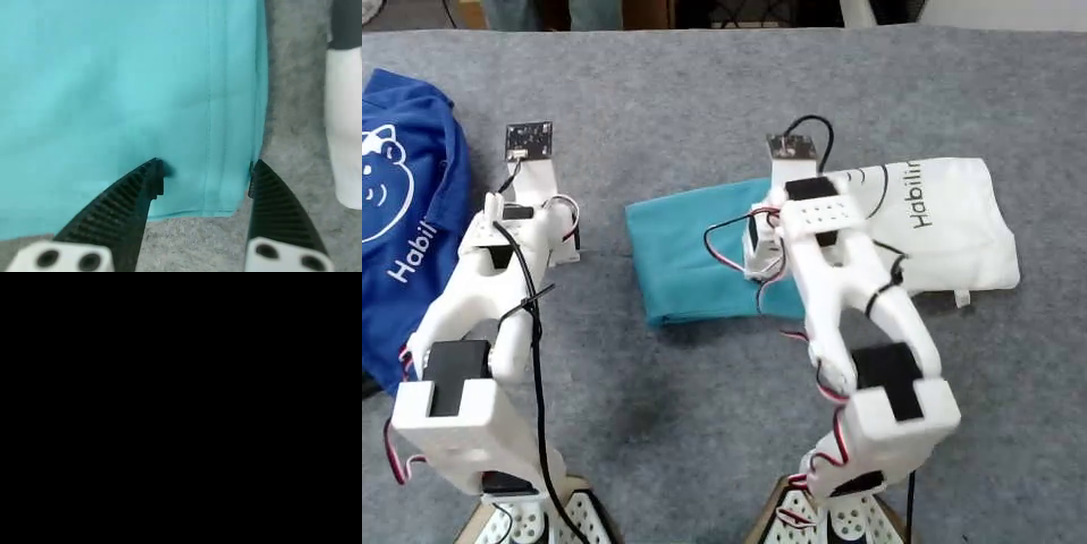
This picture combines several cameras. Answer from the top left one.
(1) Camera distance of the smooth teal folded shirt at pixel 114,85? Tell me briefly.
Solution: Somewhere near 12.3 cm.
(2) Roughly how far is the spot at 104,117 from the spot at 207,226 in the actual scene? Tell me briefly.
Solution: Estimated: 9.5 cm.
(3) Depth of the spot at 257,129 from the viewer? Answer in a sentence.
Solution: It's roughly 12.6 cm from the lens.
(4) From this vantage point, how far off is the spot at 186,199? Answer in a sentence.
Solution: That's 14.6 cm.
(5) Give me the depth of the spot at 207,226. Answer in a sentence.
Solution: I'd say 16.5 cm.
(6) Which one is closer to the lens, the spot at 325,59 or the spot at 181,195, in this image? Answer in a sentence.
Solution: I'd say the spot at 325,59.
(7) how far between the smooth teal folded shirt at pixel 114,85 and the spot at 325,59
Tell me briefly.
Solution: Just about 9.9 cm.
